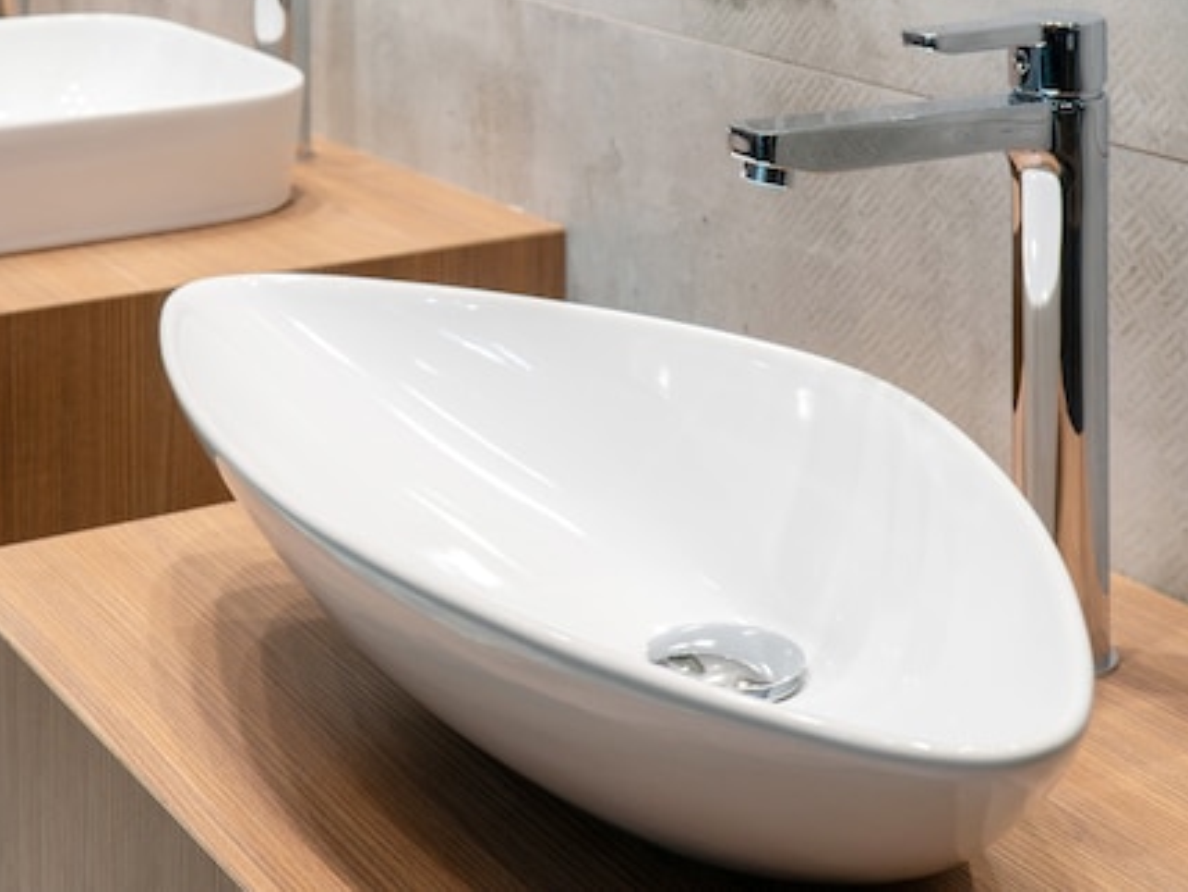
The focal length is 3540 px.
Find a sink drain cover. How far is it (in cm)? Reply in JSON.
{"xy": [732, 657], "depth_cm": 161.1}
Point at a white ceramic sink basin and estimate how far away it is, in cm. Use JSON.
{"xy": [654, 552], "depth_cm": 168.7}
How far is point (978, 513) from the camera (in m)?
1.536
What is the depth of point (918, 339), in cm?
186.8
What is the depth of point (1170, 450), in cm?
172.9
